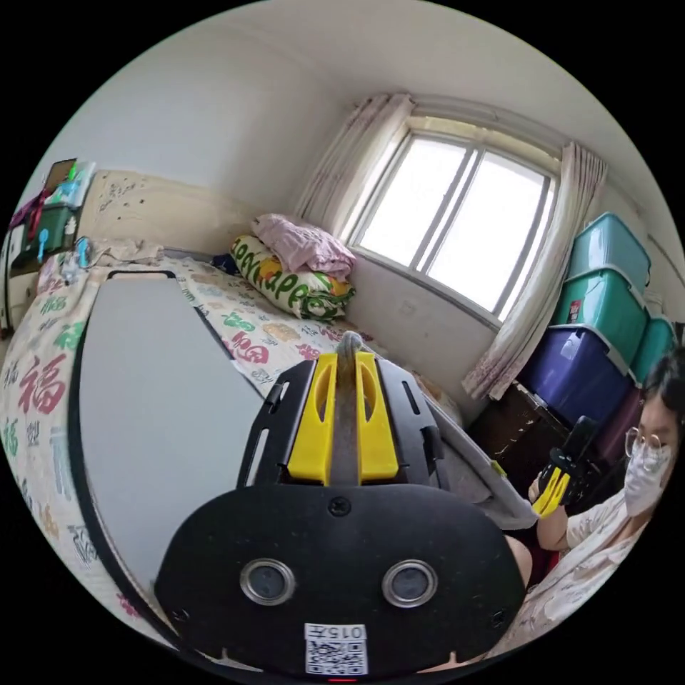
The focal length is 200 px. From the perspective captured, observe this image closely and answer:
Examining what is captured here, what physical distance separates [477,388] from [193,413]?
1.395 m

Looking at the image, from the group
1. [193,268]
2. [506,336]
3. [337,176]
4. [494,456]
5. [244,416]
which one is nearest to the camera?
[244,416]

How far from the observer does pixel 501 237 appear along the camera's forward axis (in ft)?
4.030

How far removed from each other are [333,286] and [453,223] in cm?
122.9

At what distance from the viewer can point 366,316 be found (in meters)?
1.709

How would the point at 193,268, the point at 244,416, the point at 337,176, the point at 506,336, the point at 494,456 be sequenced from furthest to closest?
the point at 337,176 → the point at 193,268 → the point at 506,336 → the point at 494,456 → the point at 244,416

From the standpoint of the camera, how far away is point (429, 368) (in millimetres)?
1447

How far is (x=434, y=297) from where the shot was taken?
1395 millimetres

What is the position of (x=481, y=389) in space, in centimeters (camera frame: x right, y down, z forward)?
(86.9, 28.7, 105.3)

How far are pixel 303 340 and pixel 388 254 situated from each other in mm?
1299

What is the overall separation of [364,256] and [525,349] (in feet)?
4.582

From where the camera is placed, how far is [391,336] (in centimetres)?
161.1

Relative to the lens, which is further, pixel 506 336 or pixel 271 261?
pixel 271 261

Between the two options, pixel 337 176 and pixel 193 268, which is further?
pixel 337 176

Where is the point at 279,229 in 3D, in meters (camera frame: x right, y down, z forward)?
(-0.480, -0.863, 1.362)

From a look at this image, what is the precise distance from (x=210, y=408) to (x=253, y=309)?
2.781ft

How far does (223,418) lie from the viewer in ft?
1.390

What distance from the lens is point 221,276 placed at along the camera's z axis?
143.5 centimetres

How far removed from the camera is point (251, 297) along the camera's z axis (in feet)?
4.360

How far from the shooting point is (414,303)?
1.480 m

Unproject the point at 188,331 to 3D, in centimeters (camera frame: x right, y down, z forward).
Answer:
(-59.5, -4.6, 64.7)

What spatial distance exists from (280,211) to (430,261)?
69.60 inches
